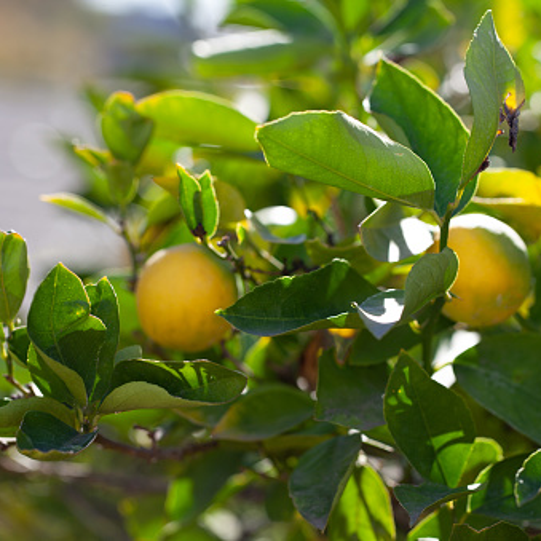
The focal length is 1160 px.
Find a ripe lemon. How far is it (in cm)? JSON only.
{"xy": [487, 270], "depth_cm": 62.8}
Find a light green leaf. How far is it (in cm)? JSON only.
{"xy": [347, 157], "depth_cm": 55.3}
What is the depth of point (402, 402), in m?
0.587
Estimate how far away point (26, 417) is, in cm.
56.9
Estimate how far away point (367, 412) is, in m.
0.617
